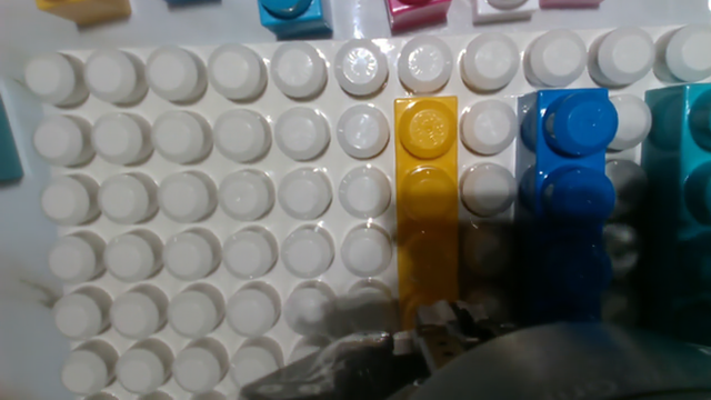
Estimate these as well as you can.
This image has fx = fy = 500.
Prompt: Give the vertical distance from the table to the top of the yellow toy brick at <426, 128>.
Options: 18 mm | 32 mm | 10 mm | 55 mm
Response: 32 mm

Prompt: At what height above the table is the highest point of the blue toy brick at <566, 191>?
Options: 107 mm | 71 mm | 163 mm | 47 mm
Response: 47 mm

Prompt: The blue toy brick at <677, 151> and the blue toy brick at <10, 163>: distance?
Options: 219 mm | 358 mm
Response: 358 mm

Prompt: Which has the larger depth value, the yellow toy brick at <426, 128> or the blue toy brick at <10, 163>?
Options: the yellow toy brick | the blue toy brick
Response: the blue toy brick

